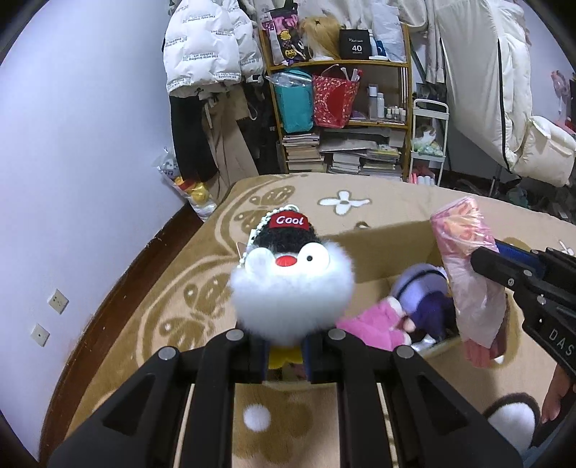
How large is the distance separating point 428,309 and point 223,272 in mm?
324

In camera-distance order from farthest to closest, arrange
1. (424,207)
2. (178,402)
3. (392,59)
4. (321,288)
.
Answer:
(392,59) > (424,207) > (321,288) > (178,402)

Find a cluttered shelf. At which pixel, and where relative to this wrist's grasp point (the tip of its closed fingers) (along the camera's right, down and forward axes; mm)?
(342, 118), offset (266, -569, 773)

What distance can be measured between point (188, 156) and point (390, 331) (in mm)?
1078

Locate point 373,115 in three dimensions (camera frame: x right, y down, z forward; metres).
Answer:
(0.454, -0.617, 0.961)

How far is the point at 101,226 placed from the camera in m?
0.77

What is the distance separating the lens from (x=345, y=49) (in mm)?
731

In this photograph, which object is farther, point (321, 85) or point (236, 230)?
point (321, 85)

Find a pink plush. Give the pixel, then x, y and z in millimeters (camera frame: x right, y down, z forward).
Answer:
(374, 324), at (79, 78, 172)

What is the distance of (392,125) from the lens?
0.90 meters

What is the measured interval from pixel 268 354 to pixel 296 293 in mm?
25

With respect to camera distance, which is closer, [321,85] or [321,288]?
[321,288]

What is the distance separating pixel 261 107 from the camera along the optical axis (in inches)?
42.84

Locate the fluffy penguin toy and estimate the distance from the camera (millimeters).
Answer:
[292, 288], 79 millimeters

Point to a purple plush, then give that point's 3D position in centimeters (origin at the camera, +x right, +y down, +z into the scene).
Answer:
(428, 291), at (14.0, 5.6, 17.9)

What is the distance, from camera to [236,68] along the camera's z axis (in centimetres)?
66.1

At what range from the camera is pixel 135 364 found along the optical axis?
25.2cm

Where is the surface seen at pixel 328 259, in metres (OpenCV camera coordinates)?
(0.018, 0.010, 0.090)

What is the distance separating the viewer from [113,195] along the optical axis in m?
0.80

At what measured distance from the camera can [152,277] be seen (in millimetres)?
1062

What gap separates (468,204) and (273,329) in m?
0.16
